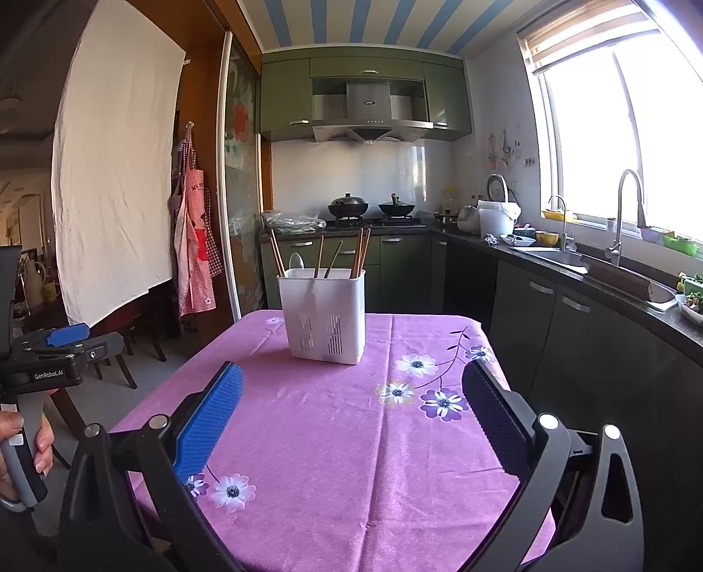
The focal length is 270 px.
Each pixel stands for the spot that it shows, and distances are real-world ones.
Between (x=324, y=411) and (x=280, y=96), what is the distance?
2235 mm

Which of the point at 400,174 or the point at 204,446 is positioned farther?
the point at 400,174

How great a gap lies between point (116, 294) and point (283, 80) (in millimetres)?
1951

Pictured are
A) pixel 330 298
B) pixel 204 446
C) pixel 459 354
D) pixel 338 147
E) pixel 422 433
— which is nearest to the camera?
pixel 204 446

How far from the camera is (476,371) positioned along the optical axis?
0.320ft

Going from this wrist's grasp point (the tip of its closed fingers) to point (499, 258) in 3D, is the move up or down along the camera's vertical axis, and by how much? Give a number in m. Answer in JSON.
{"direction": "up", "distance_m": 0.182}

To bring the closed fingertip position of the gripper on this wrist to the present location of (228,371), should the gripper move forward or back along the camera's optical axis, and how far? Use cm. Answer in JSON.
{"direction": "back", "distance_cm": 2.8}

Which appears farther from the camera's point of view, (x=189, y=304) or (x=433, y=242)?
(x=433, y=242)

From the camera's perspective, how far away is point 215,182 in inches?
48.86

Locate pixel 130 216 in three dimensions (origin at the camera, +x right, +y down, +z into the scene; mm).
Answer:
(-962, -324, 868)

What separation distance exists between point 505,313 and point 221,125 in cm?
167.0

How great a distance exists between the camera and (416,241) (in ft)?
6.42

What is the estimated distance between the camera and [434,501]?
205 mm

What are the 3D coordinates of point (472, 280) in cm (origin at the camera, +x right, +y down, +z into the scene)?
(67.5, -5.5, 137.8)

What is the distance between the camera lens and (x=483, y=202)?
4.441 ft

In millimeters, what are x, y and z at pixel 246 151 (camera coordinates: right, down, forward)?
(-725, -976, 1630)

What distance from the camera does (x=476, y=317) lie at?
1345 mm

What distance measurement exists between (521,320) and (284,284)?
95.8cm

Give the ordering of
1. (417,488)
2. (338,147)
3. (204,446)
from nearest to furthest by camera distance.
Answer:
(204,446)
(417,488)
(338,147)

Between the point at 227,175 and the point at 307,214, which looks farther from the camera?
the point at 307,214

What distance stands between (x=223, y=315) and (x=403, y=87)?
2.32m

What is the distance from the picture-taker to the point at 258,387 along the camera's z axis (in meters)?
0.41

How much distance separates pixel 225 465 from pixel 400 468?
8.19 inches

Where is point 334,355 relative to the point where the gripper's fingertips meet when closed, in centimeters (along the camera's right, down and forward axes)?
(-2.7, 7.9, 34.3)

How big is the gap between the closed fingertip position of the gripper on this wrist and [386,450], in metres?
0.22

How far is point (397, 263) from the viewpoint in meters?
2.01

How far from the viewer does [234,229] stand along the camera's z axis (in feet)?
4.80
